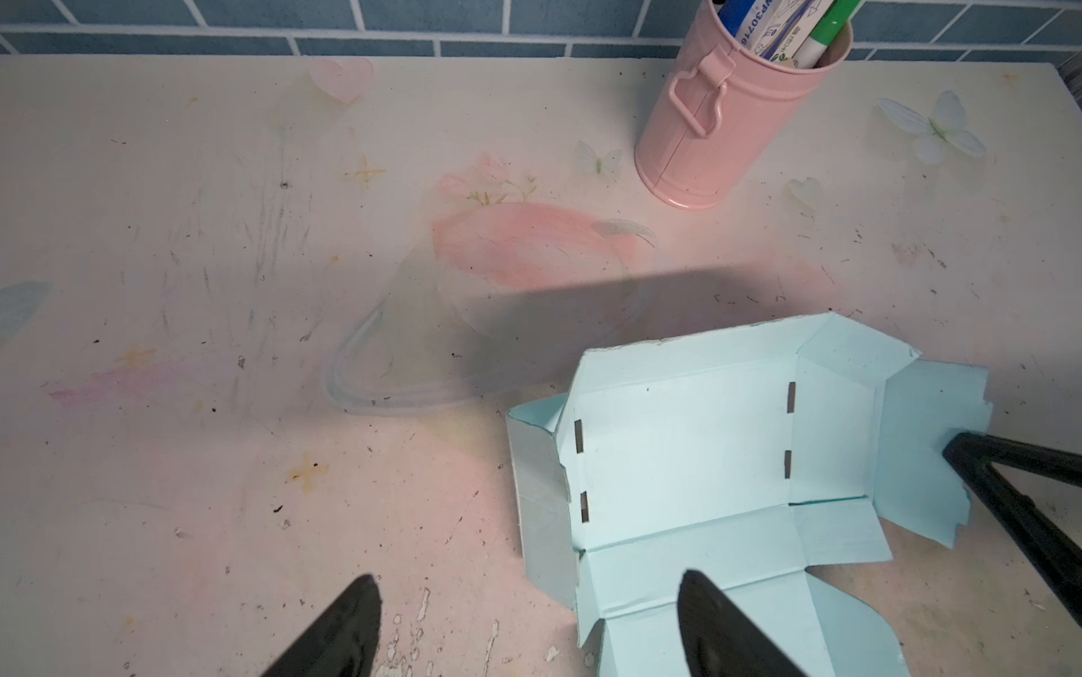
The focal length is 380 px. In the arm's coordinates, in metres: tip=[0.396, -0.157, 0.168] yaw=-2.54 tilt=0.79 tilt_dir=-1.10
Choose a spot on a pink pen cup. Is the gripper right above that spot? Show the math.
Pink pen cup: at (731, 117)
Spot straight below the gripper: (491, 535)
Error right in the image ≈ 0.151 m
Error up in the image ≈ 0.246 m
Image right, in the arm's axes = (cos(yaw), sin(yaw)) = (cos(-2.54), sin(-2.54)) = (-0.824, -0.566)
Image up, in the arm's axes = (-sin(yaw), cos(yaw)) = (0.566, -0.824)
Move = error right · image right + error up · image up = 0.151 · (-0.824, -0.566) + 0.246 · (0.566, -0.824) = (0.015, -0.288) m
New position = tip + move = (0.396, -0.157) + (0.015, -0.288) = (0.411, -0.445) m
Length of the move = √(0.015² + (-0.288)²) = 0.288 m
Lined up (within 0.02 m)? 0.288 ≥ 0.02, so no
